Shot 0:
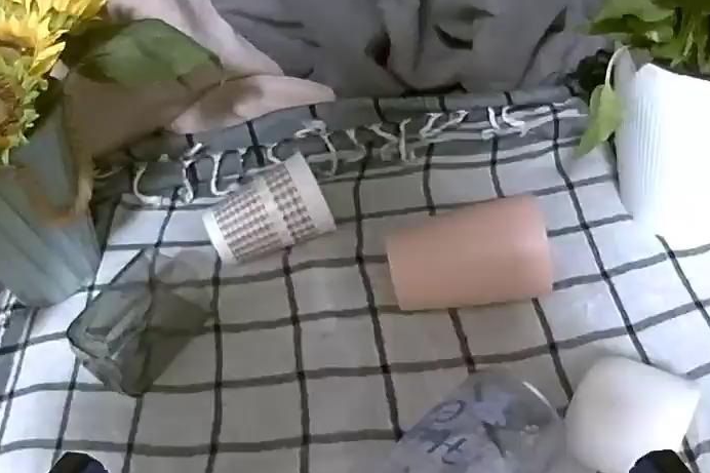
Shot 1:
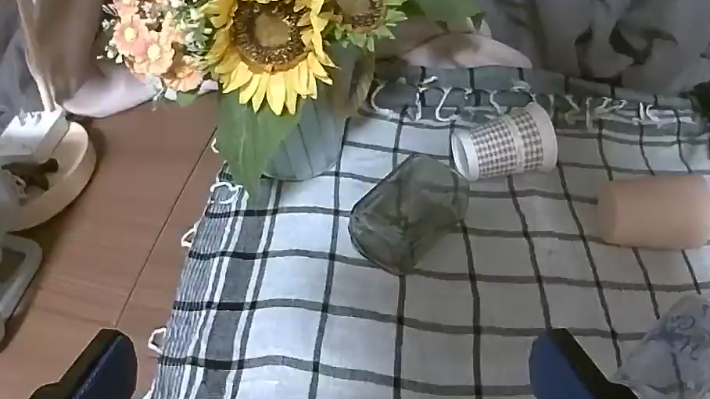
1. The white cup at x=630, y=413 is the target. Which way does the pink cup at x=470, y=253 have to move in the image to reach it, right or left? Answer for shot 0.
Right.
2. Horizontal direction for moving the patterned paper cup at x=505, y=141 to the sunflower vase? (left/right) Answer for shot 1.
Left.
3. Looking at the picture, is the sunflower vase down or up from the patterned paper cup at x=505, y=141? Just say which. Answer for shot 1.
Up.
